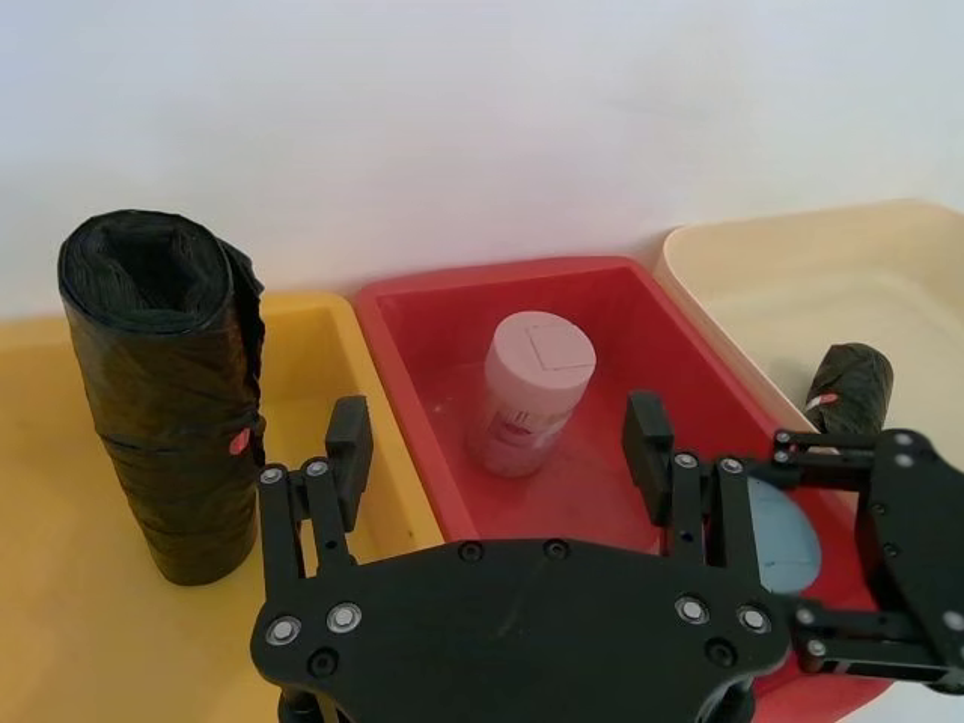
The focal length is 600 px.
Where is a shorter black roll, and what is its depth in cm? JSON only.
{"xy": [850, 386], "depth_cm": 40.1}
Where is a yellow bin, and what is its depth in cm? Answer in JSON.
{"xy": [61, 603], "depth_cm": 23.2}
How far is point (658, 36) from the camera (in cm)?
28.8
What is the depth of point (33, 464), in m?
0.261
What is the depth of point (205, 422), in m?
0.175
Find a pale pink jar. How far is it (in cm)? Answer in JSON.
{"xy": [532, 390], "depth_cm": 27.4}
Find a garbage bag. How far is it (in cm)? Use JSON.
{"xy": [167, 408], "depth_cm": 16.1}
